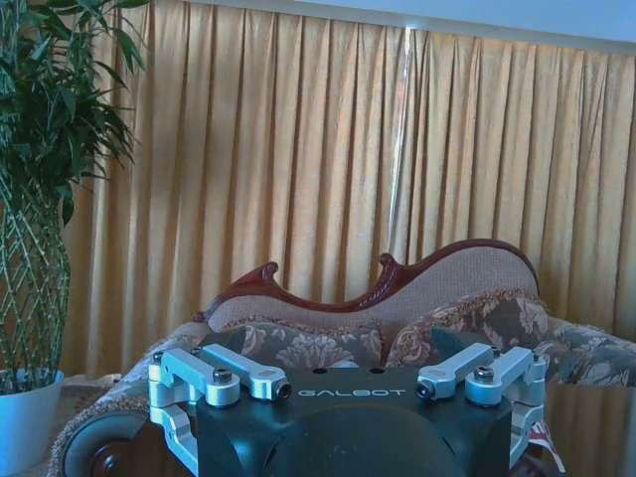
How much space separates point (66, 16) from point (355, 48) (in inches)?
60.45

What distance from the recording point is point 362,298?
193.9 cm

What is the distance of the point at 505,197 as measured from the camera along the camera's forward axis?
8.407 feet

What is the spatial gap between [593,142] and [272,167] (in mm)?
2147

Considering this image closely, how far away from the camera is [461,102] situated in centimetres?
251.5

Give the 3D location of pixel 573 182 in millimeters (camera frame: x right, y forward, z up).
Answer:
(1692, 2583, 407)

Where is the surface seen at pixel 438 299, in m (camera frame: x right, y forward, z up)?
(0.568, 1.862, -0.267)

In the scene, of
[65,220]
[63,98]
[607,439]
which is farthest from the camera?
[65,220]

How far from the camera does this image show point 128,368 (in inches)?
92.79

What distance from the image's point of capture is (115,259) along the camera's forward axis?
92.05 inches

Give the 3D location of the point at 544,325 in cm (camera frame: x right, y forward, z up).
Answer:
(97.7, 169.1, -35.6)

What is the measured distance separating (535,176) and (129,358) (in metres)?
2.817

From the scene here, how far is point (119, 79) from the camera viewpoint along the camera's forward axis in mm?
1871

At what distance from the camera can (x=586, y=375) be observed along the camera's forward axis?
130.4 centimetres

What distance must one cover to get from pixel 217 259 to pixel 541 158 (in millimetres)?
2199

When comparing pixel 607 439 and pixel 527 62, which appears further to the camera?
pixel 527 62

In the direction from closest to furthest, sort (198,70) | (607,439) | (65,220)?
(607,439) < (65,220) < (198,70)

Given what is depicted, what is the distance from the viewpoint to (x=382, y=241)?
8.096ft

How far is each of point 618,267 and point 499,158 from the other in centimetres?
109.2

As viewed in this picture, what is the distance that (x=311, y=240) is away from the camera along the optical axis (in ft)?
7.949

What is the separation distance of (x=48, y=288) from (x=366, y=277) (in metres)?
1.647

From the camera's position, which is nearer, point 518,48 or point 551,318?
point 551,318

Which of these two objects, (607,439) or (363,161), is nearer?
(607,439)
